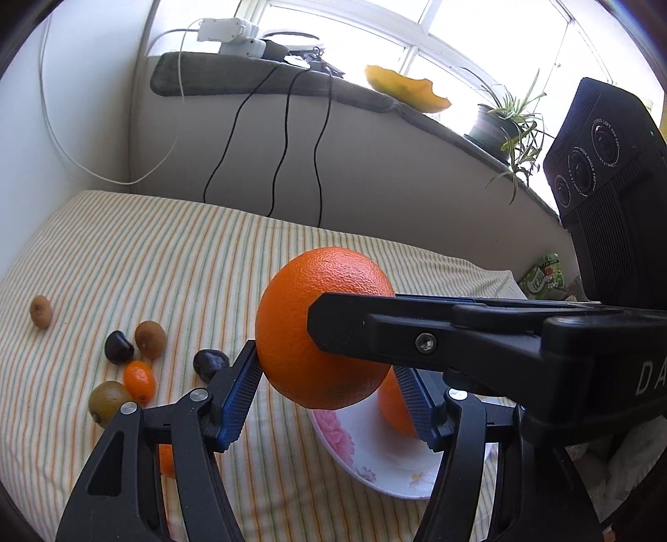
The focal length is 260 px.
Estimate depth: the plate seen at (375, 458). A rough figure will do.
About 133 millimetres.

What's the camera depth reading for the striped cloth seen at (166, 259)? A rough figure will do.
About 211 millimetres.

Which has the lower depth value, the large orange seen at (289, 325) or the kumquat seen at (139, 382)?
The large orange.

